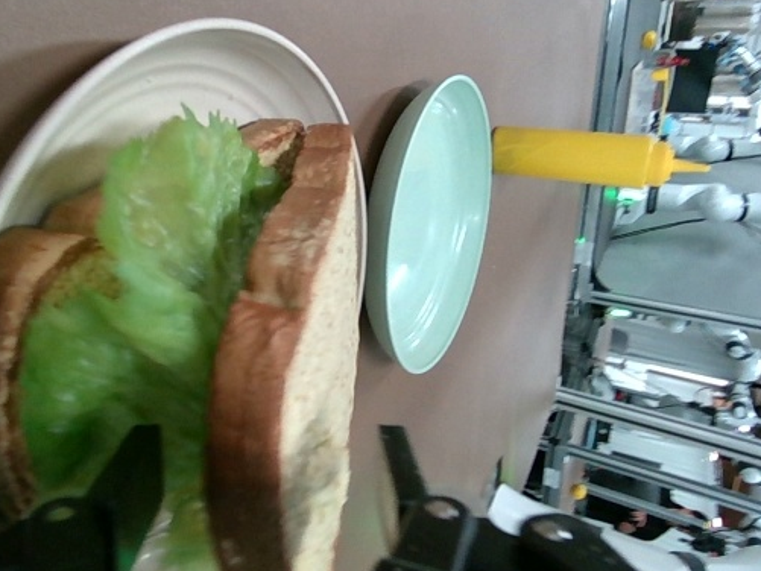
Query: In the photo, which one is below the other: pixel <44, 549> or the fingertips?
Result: pixel <44, 549>
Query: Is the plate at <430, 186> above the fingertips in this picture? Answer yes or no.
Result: yes
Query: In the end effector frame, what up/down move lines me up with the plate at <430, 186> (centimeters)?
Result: 7.1 centimeters up
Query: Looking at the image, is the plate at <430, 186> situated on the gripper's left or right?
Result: right
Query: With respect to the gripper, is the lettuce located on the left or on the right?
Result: left
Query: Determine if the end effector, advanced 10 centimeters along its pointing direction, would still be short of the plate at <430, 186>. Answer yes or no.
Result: yes
